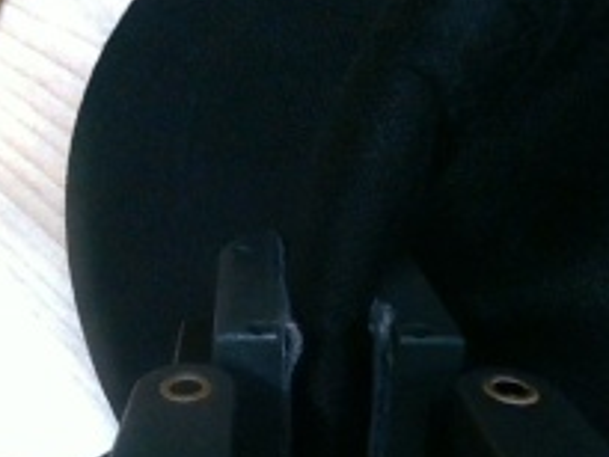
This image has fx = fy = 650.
Between the point at (349, 289) and the point at (25, 440), the one that comes first in depth is the point at (349, 289).
Looking through the camera, the point at (16, 411) is about 18 centimeters away.
The point at (589, 455) sits 6 centimeters from the camera.
